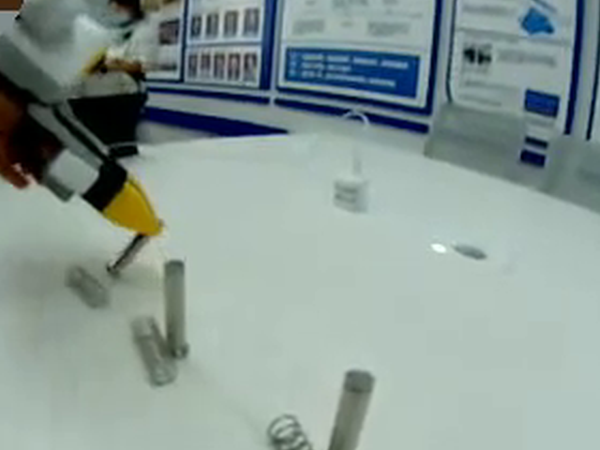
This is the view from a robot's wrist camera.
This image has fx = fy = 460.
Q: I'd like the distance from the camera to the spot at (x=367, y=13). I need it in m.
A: 2.41 m
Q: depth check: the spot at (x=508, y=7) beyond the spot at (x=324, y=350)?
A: yes
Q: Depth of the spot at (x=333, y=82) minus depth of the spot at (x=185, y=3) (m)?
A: -0.85 m
